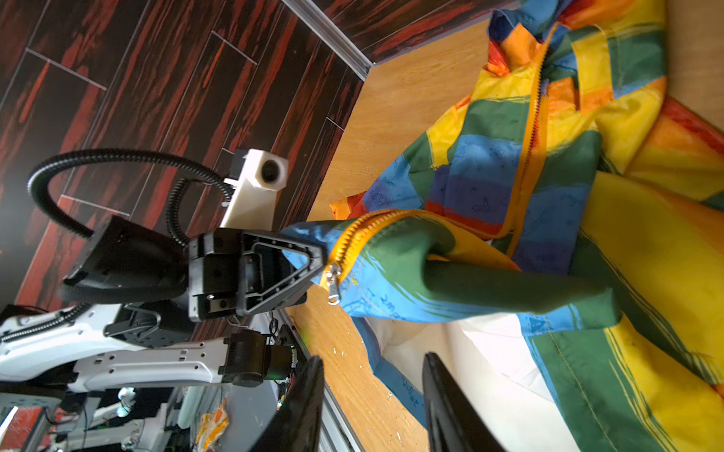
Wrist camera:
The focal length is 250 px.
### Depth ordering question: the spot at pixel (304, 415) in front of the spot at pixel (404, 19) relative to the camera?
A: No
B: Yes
B

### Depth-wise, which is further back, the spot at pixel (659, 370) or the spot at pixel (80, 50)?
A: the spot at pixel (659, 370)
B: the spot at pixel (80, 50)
B

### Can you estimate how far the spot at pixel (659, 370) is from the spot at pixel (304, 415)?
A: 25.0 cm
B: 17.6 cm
A

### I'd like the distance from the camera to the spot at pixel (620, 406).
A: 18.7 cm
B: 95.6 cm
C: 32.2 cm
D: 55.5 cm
A

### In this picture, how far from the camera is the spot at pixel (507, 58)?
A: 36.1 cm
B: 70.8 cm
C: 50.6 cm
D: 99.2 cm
A

